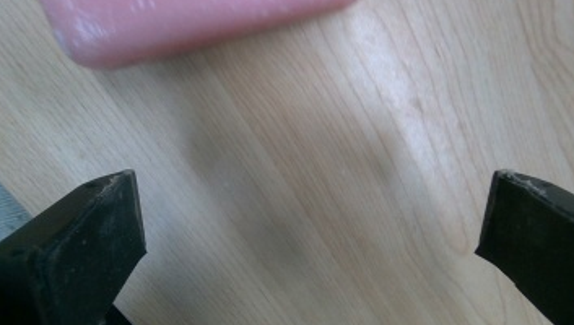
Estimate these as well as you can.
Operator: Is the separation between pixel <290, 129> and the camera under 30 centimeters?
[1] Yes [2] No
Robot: 1
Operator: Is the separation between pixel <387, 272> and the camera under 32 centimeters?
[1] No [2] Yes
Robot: 2
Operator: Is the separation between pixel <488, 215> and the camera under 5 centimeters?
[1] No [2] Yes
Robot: 1
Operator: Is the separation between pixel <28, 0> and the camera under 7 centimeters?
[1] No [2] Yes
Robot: 1
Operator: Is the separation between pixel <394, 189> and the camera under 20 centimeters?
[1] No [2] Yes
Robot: 2
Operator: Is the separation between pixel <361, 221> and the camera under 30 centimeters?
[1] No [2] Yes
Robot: 2
